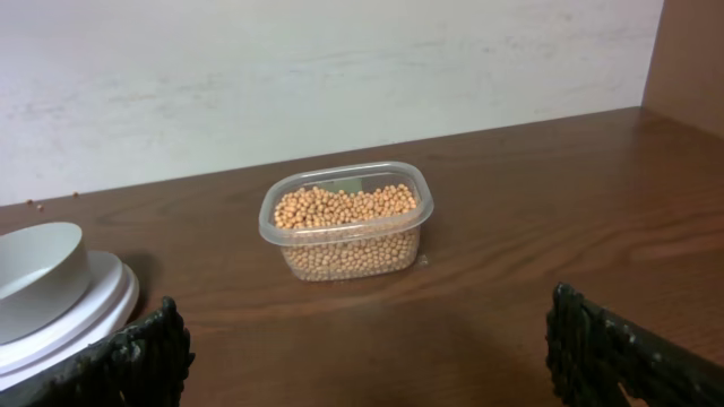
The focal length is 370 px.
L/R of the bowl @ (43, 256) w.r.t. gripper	left
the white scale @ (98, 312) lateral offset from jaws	left by 0.224 m
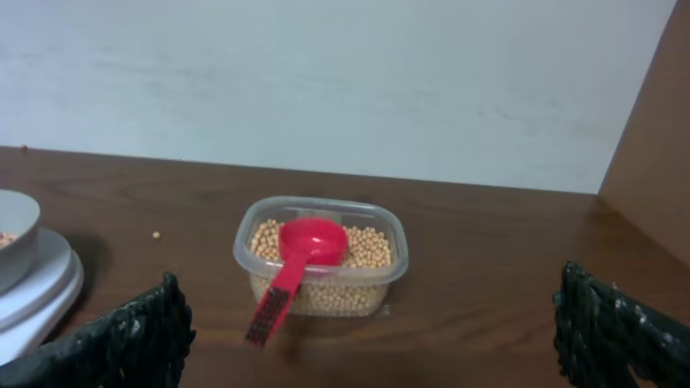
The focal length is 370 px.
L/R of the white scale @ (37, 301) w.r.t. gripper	left
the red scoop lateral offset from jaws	left by 0.052 m
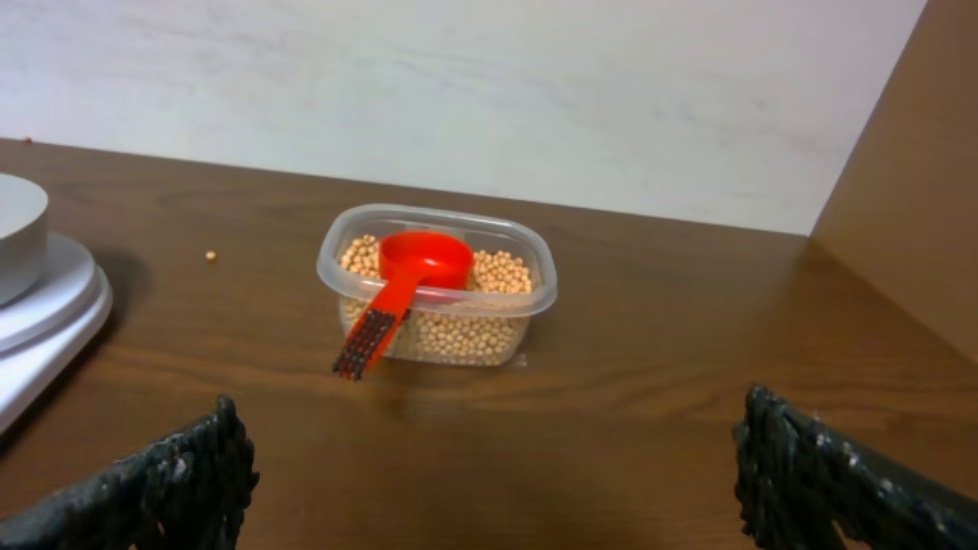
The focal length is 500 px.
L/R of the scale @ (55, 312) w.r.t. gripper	left
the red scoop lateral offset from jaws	left by 0.043 m
